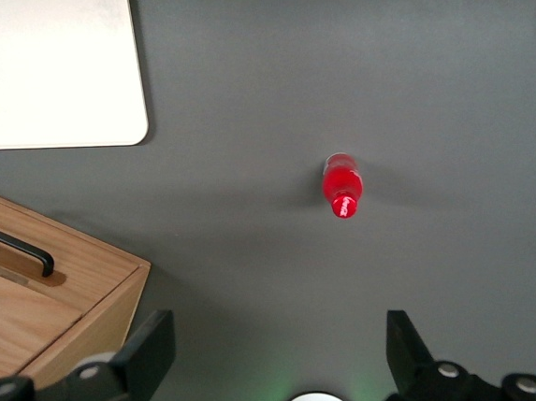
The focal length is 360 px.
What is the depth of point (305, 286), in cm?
64.3
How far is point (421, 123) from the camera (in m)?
0.55
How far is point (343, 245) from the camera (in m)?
0.61
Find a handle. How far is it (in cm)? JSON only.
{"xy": [27, 249], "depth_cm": 50.3}
